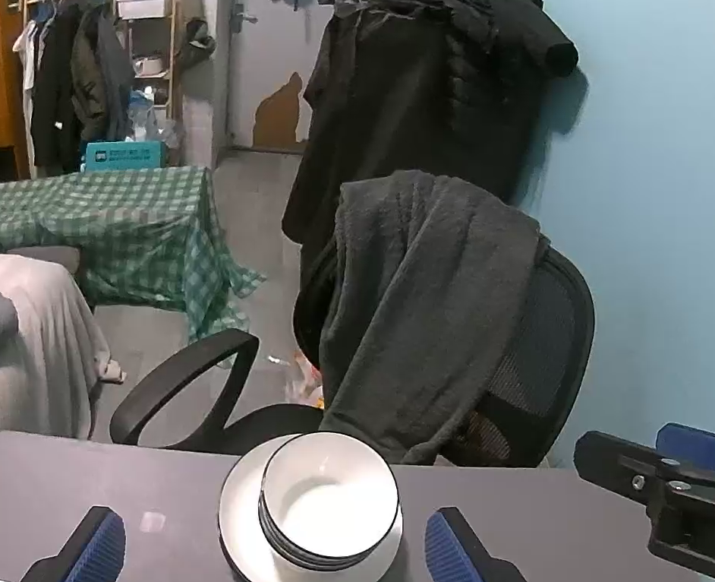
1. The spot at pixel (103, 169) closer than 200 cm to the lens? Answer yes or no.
yes
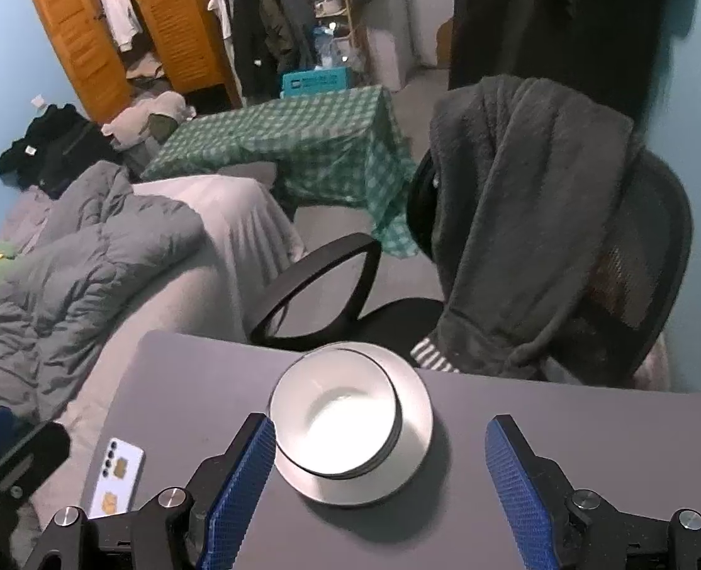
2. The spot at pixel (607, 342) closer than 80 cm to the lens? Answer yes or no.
yes
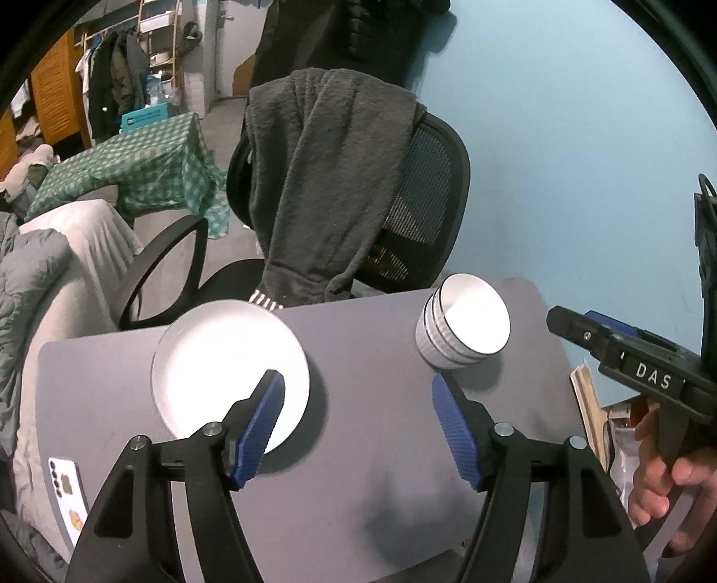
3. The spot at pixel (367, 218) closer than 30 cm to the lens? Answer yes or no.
no
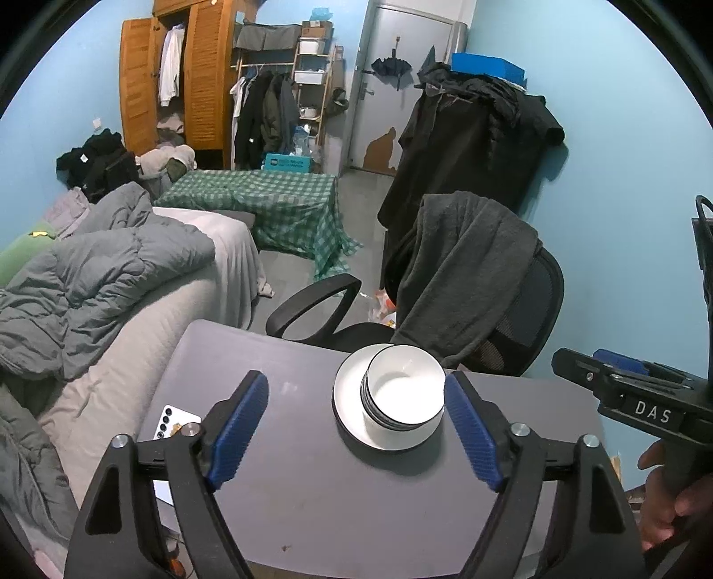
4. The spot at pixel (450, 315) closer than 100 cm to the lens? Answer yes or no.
yes
